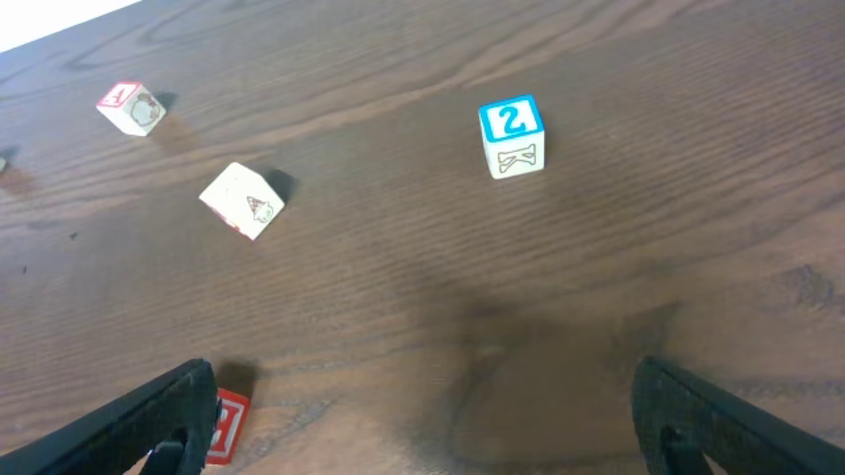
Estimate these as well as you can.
The camera depth at the cube at (x=511, y=123) is 22 cm.
In reality, the cube at (x=511, y=123) is 3 cm wide.
